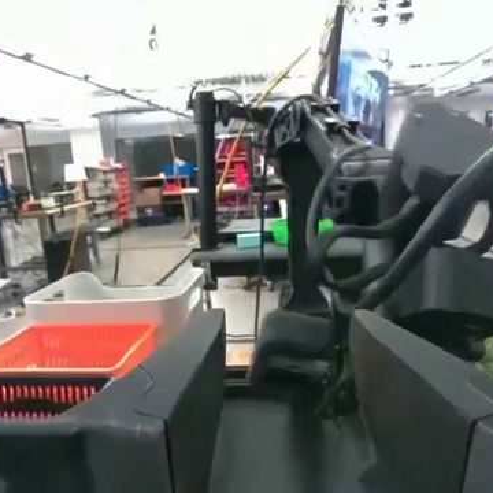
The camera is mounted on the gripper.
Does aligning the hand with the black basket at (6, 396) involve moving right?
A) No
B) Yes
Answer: A
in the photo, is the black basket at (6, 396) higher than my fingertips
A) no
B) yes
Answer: A
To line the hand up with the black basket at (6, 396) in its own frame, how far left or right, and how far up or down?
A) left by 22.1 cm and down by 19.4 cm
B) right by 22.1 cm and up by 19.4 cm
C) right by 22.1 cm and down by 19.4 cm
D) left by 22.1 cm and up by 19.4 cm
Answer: A
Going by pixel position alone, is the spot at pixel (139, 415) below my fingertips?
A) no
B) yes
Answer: B
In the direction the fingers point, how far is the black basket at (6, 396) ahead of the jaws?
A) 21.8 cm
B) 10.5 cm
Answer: A
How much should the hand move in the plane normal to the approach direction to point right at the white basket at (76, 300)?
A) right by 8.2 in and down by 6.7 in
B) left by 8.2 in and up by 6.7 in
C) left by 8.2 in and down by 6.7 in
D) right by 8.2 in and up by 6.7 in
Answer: C
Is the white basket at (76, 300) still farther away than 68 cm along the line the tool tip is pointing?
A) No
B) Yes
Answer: A
